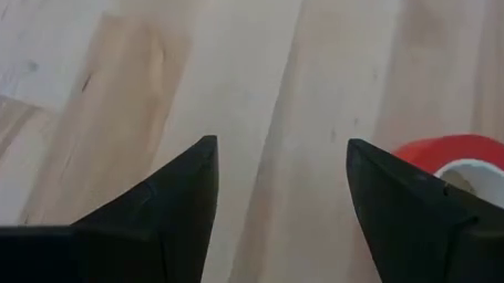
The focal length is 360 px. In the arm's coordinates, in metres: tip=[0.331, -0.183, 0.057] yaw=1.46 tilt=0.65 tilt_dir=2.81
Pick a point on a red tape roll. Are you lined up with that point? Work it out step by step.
Red tape roll: at (471, 154)
Spot straight below the gripper: (257, 165)
Offset right in the image ≈ 0.083 m
Offset up in the image ≈ 0.004 m
Image right, in the arm's axes = (cos(yaw), sin(yaw)) = (cos(1.46), sin(1.46)) = (0.111, 0.994)
Image up, in the arm's axes = (-sin(yaw), cos(yaw)) = (-0.994, 0.111)
Move = offset right × image right + offset up × image up = 0.083 × (0.111, 0.994) + 0.004 × (-0.994, 0.111) = (0.005, 0.083) m
Target = tip + move = (0.331, -0.183) + (0.005, 0.083) = (0.336, -0.100) m
Distance to move = √(0.005² + 0.083²) = 0.083 m
Lined up (within 0.02 m)? 0.083 ≥ 0.02, so no
